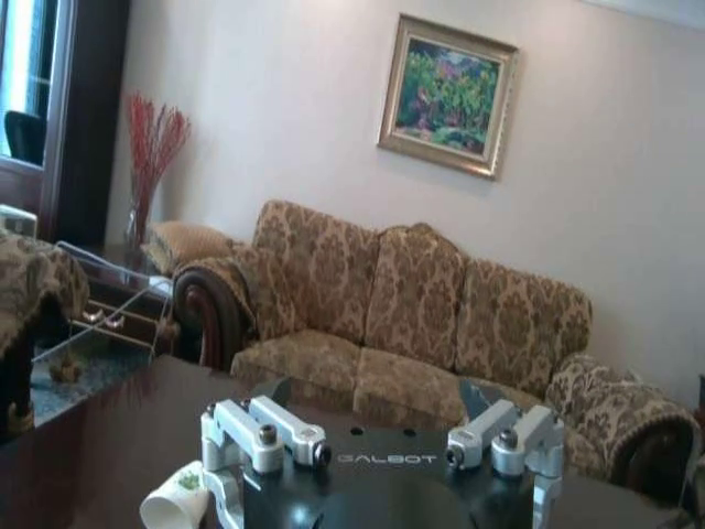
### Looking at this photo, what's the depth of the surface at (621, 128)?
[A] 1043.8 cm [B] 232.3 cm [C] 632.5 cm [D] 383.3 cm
B

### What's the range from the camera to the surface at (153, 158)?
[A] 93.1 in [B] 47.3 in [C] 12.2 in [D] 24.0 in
A

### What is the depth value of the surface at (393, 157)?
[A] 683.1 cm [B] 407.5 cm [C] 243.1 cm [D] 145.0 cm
C

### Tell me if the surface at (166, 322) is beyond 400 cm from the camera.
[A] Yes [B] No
B

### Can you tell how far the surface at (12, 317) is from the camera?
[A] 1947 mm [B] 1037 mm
B

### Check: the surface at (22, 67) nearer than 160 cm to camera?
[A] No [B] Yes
A

